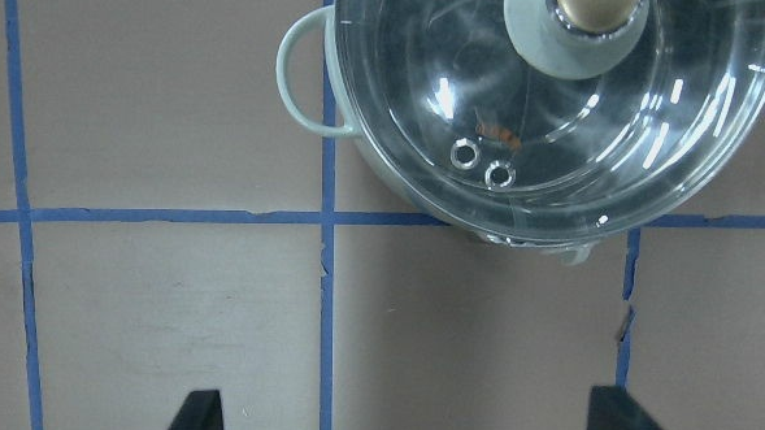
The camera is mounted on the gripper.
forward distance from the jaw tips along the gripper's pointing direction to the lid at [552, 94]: 11.1 inches
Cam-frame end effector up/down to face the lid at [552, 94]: up
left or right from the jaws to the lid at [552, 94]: right
